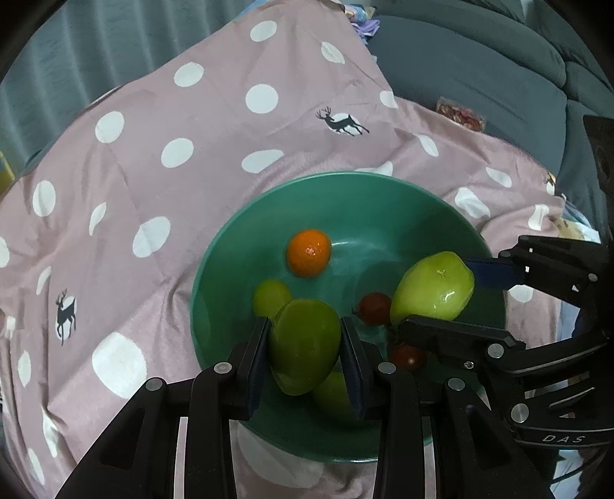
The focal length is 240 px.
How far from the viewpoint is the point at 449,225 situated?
0.538 feet

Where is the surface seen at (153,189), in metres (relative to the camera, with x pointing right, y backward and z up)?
(-0.258, -0.329, 0.123)

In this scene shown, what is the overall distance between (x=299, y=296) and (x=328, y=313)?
0.352ft

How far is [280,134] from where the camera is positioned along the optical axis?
0.395 m

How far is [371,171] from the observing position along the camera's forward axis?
299 mm

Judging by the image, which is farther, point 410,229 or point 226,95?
point 226,95

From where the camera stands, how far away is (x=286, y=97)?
403 mm

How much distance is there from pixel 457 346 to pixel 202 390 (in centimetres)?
9.7

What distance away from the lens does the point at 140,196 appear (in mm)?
322

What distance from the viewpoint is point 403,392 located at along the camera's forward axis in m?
0.064

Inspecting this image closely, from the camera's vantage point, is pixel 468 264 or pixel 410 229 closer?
pixel 468 264

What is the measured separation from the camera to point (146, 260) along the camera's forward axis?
25.3 cm

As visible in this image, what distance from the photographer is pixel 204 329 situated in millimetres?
133

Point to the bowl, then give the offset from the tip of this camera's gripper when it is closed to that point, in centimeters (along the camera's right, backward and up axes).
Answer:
(383, 200), offset (7.0, -6.7, 9.0)

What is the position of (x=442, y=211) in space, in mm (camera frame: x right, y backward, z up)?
(110, -165, 41)

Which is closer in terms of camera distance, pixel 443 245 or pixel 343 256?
pixel 443 245

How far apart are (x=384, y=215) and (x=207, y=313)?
0.170m

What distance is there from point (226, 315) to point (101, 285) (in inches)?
9.20
